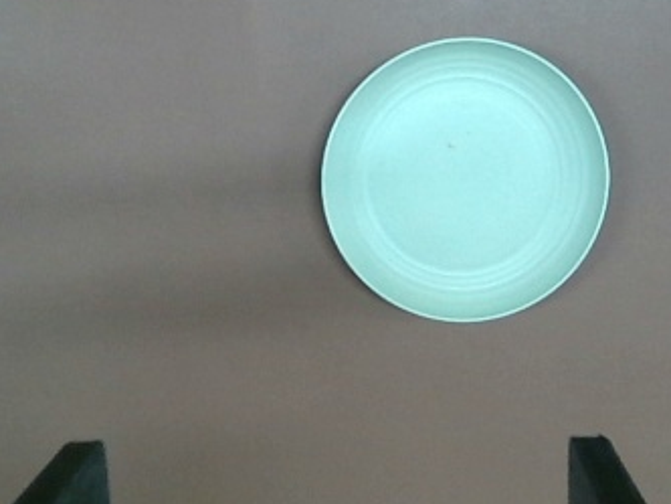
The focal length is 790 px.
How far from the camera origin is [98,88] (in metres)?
0.63

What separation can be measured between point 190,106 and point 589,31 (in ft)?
1.05

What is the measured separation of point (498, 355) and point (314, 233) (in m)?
0.18

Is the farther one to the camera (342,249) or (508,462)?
(508,462)

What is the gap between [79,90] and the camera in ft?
2.06

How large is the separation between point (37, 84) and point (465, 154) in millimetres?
346

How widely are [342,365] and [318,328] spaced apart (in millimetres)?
37

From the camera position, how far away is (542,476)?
68.0 centimetres

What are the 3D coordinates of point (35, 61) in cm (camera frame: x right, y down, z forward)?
(-23.8, -15.2, 62.4)

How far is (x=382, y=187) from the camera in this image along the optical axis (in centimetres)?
62.2

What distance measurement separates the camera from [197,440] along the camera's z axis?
2.277 ft

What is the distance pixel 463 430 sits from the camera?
675 mm

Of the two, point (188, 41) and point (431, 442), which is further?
point (431, 442)

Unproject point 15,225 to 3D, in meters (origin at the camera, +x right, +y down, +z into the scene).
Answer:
(-0.261, -0.023, 0.659)

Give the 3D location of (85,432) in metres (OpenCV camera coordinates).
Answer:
(-0.211, 0.151, 0.700)

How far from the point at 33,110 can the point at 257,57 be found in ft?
0.61

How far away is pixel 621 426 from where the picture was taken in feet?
2.17

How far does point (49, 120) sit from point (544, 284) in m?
0.42

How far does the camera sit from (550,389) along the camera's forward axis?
2.164 feet

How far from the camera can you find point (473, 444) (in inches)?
26.66

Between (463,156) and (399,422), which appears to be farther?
(399,422)
